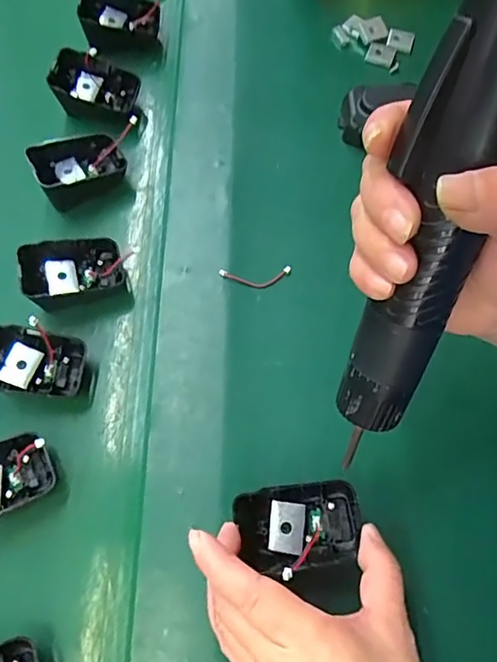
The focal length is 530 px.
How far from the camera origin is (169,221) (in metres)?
0.41

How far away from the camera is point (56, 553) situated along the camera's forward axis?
33.6cm

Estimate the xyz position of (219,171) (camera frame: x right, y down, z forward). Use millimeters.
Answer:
(-23, -126, 422)

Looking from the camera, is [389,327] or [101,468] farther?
[101,468]

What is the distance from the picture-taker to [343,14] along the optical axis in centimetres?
48.2

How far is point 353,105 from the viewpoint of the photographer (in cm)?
42.4

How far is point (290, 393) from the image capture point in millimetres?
361

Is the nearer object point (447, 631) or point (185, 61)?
point (447, 631)

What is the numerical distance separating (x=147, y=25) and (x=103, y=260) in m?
0.24

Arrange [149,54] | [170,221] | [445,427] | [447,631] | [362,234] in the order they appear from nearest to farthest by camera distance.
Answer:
[362,234], [447,631], [445,427], [170,221], [149,54]

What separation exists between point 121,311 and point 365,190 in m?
0.24

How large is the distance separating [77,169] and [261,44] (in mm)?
201

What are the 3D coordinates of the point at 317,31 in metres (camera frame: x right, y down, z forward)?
(0.062, -0.271, 0.481)

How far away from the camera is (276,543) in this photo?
304mm

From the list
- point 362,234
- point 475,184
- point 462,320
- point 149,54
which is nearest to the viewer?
point 475,184

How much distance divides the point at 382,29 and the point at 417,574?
0.43 m

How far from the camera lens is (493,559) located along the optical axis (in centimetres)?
32.3

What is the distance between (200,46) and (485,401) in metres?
0.38

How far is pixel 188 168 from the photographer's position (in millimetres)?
432

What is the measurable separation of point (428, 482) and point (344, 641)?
13.9 cm

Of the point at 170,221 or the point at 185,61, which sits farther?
the point at 185,61

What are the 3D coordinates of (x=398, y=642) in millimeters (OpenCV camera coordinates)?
(70, 145, 249)

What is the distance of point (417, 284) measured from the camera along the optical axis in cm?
21.2
